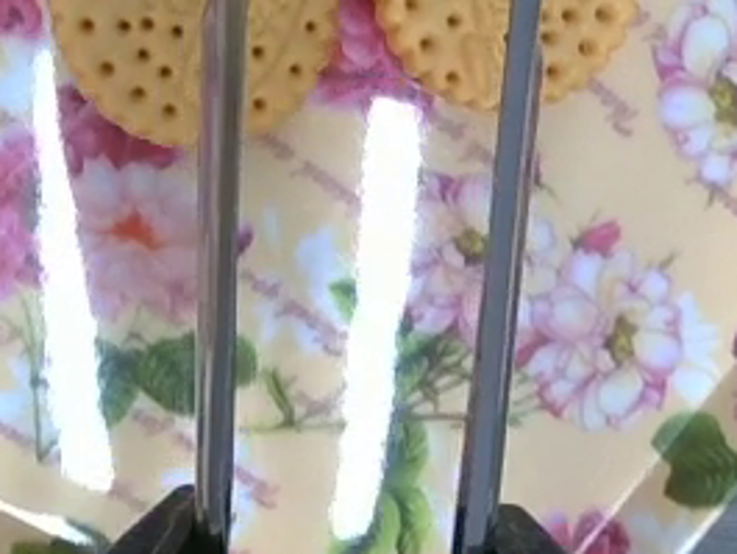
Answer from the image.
Question: What's the range from the camera to the spot at <37, 519>?
Answer: about 21.4 cm

Question: Give the depth of the spot at <440, 480> relative to the camera.
Answer: about 22.7 cm

Question: Order the spot at <260, 18> and the spot at <34, 488> by distance to the camera: which is closest?
Answer: the spot at <260, 18>

Question: depth check: the spot at <543, 12> beyond the spot at <426, 494>? Answer yes or no.
Answer: no

Question: The spot at <48, 235> is how far from the camera?
Answer: about 19.9 cm

Question: dist the spot at <48, 235> to the spot at <426, 494>?
Answer: about 9.3 cm

